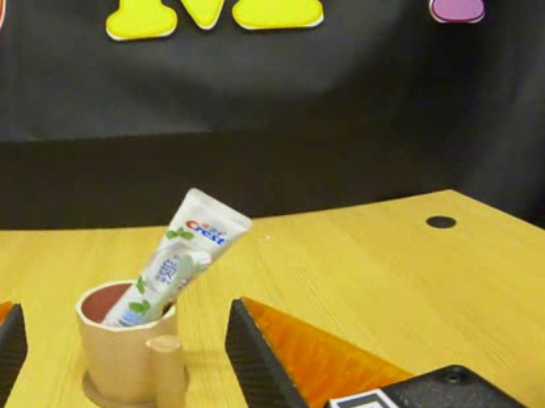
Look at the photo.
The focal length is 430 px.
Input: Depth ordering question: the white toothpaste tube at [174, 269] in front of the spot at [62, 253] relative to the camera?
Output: yes
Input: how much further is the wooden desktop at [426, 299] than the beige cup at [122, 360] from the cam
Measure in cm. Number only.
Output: 19.7
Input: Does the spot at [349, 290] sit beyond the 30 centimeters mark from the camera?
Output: yes
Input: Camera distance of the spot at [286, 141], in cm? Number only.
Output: 68.9
